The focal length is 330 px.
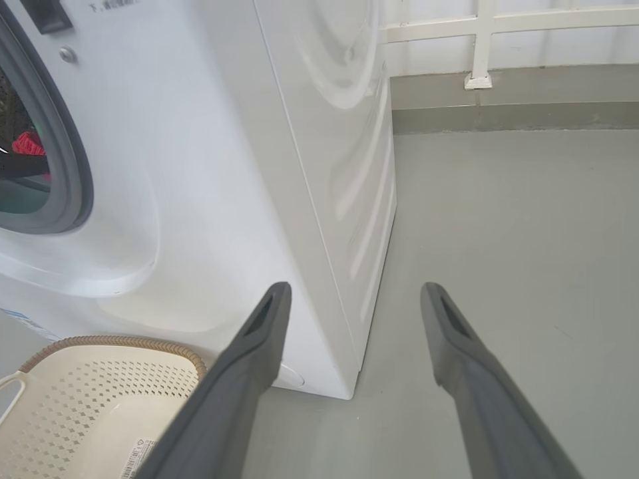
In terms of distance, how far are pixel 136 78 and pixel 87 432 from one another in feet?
1.77

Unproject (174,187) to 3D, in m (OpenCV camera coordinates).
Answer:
(-0.086, -0.031, 0.200)

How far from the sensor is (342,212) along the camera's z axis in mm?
311

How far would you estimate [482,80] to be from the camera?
79.5 centimetres

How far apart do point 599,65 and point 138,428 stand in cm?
127.3

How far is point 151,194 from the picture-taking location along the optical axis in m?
0.21

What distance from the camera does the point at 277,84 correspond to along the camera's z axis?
183 mm

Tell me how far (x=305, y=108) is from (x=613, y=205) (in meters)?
0.63

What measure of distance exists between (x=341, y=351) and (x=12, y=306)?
0.49 meters

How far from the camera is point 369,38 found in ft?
1.19

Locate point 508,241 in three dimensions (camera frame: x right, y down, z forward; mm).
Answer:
(328, 5, 540)

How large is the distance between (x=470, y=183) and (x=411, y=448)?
51.4 centimetres

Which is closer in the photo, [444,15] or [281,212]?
[281,212]

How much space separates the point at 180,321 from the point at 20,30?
0.27 meters

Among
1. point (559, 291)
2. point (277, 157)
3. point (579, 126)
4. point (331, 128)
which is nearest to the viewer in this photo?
point (277, 157)

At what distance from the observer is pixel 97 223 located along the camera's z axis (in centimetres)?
29.5

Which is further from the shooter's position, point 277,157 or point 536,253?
point 536,253

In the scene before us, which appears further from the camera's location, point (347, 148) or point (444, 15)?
point (444, 15)

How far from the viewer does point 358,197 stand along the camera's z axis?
36.5cm

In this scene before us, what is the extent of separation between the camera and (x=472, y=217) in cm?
59.7

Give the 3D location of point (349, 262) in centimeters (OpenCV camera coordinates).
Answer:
(3.2, 2.5, 34.6)

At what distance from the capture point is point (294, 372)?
0.37 m

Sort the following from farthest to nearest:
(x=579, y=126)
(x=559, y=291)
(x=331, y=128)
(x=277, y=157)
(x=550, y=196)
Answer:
(x=579, y=126)
(x=550, y=196)
(x=559, y=291)
(x=331, y=128)
(x=277, y=157)
